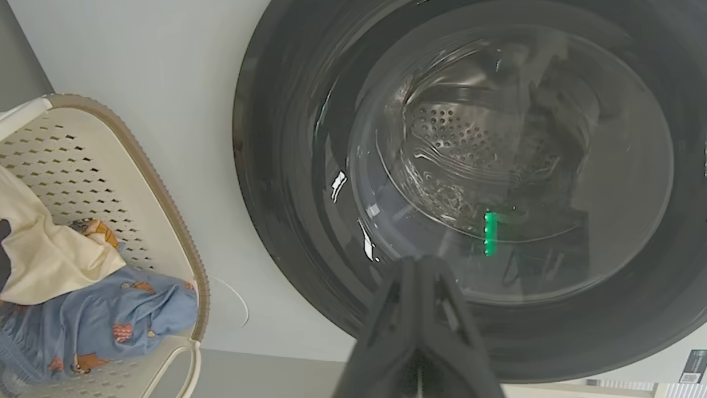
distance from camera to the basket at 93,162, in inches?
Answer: Approximately 18.4in
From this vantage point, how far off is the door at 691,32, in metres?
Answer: Approximately 0.303m
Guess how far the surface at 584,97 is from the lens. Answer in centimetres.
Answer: Approximately 38.9cm
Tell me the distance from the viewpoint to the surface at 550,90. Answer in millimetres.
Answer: Approximately 400mm
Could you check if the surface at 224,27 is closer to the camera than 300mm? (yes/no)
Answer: No
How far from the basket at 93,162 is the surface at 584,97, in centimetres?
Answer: Approximately 42.9cm
